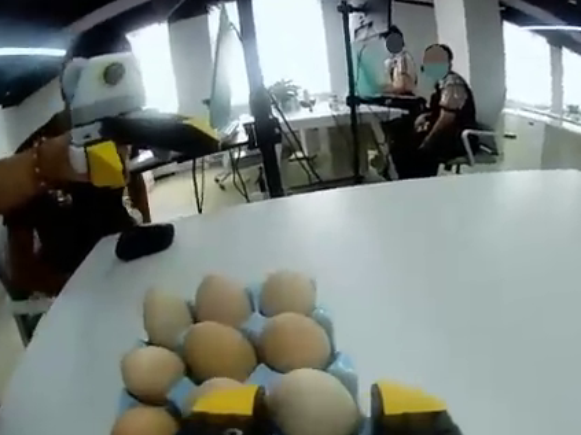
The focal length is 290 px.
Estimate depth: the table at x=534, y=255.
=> 239mm.
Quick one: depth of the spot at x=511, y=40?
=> 3190mm.
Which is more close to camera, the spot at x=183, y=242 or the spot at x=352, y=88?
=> The spot at x=183, y=242.
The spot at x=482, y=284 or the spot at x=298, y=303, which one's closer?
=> The spot at x=298, y=303.
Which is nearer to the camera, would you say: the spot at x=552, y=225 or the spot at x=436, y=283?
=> The spot at x=436, y=283.
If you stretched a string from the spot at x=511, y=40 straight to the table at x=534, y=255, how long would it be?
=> 5583mm.
